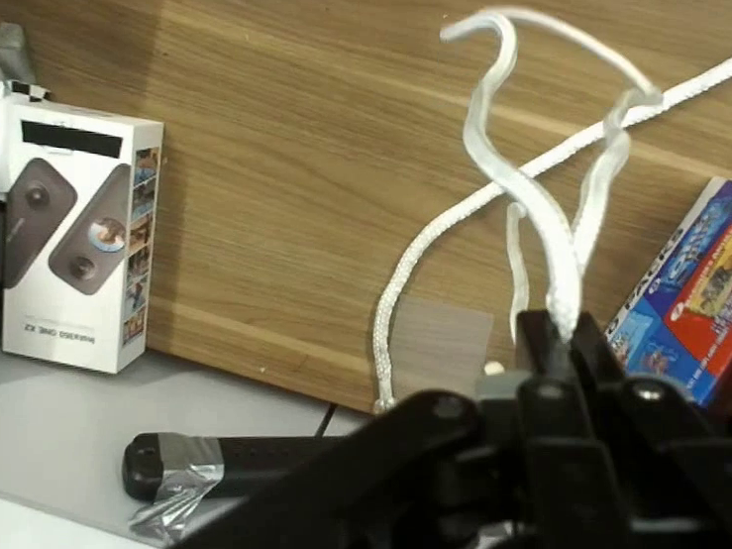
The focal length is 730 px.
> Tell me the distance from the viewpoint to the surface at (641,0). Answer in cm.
It's roughly 58.4 cm from the lens.
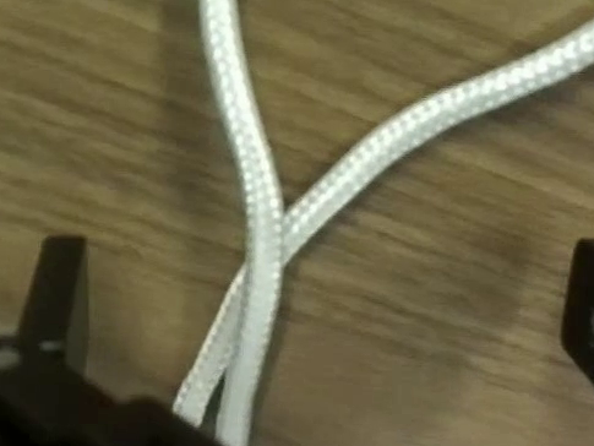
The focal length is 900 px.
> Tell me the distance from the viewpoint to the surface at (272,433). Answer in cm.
It's roughly 18.9 cm from the lens.
